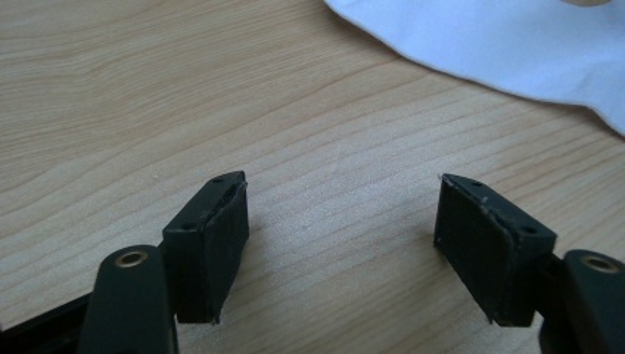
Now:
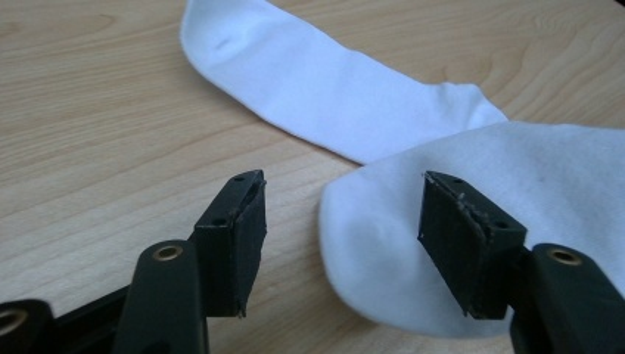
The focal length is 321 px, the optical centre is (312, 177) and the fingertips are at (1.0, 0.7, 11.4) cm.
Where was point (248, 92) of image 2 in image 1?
[385, 26]
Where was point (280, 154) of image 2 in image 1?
[425, 89]
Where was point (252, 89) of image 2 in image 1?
[389, 22]
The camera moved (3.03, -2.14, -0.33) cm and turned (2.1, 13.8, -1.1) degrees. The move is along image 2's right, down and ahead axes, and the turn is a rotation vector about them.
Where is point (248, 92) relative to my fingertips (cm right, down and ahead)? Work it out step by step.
Same point in image 1: (385, 26)
Lens distortion: small
With the camera's turn undone = (385, 26) rotated by (-2.1, -13.8, 1.1) degrees = (309, 44)
Shift in x = 309 - 248 = 61 px
Pixels from centre = 309 - 312 = -3 px
Depth = (focal length × move right - pixels from centre × move ahead) / shift = (321 × 3.03 - (-3) × (-0.33)) / 61 = (972.63 - 0.99) / 61 = 971.64 / 61 = 15.9 cm
Right of the camera = (x - centre x) × depth / focal length = (248 - 312) × 15.9 / 321 = -3.2 cm
Down from the camera = (y - centre y) × depth / focal length = (92 - 177) × 15.9 / 321 = -4.2 cm
From the fingertips = (right, down, depth) - fingertips = (-3.2, -4.2, 15.9) - (1.0, 0.7, 11.4) = (-4.2, -4.9, 4.5) cm
Between the fingers? no
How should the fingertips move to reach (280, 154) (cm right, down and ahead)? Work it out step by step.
Same point in image 1: (425, 89)
Lens distortion: small
With the camera's turn undone = (425, 89) rotated by (-2.1, -13.8, 1.1) degrees = (344, 107)
Shift in x = 344 - 280 = 64 px
Pixels from centre = 344 - 312 = 32 px
Depth = (focal length × move right - pixels from centre × move ahead) / shift = (321 × 3.03 - 32 × (-0.33)) / 64 = (972.63 - (-10.56)) / 64 = 983.19 / 64 = 15.4 cm
Right of the camera = (x - centre x) × depth / focal length = (280 - 312) × 15.4 / 321 = -1.5 cm
Down from the camera = (y - centre y) × depth / focal length = (154 - 177) × 15.4 / 321 = -1.1 cm
From the fingertips = (right, down, depth) - fingertips = (-1.5, -1.1, 15.4) - (1.0, 0.7, 11.4) = (-2.5, -1.8, 4.0) cm
Between the fingers? no
